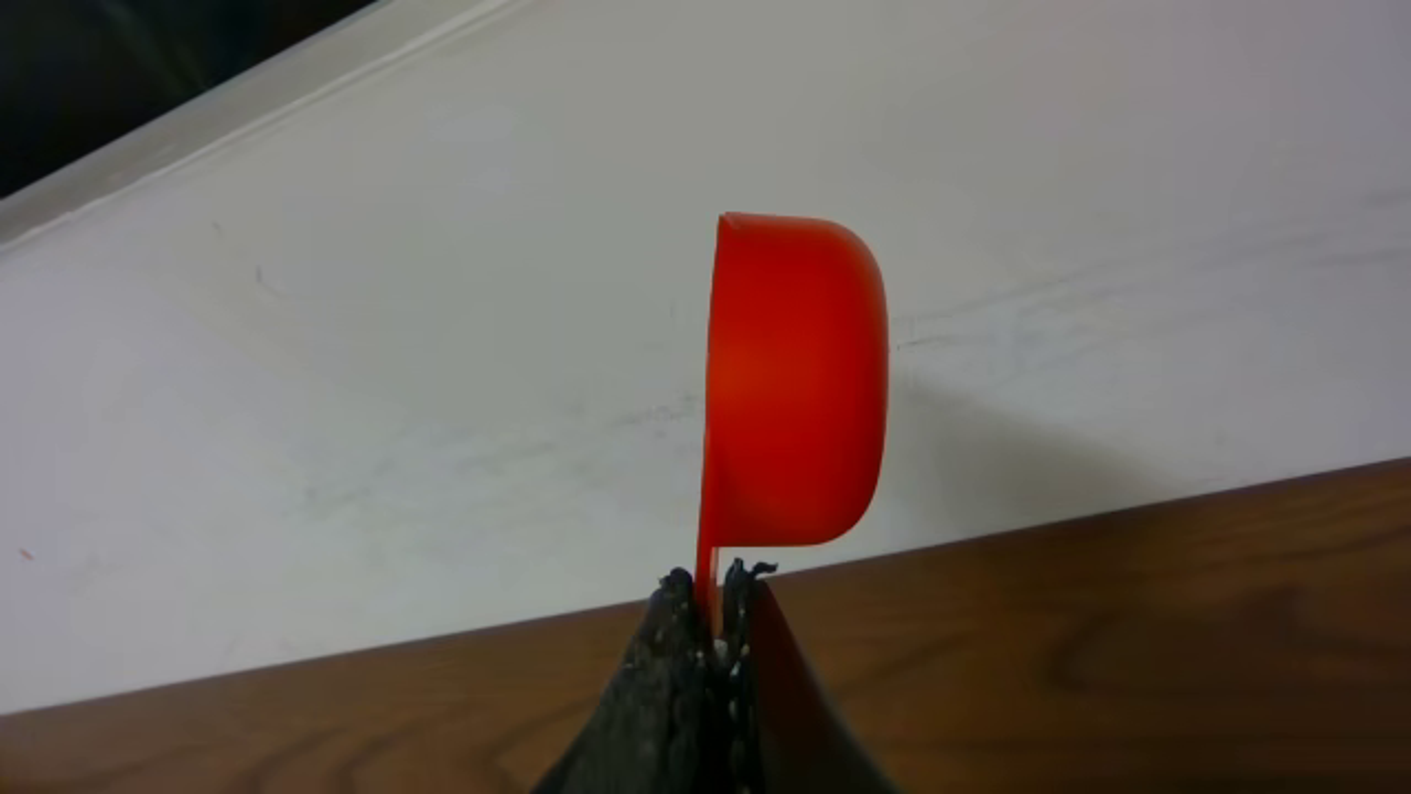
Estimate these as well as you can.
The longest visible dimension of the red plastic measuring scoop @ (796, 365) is 48 mm.
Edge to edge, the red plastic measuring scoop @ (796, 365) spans 25 mm.
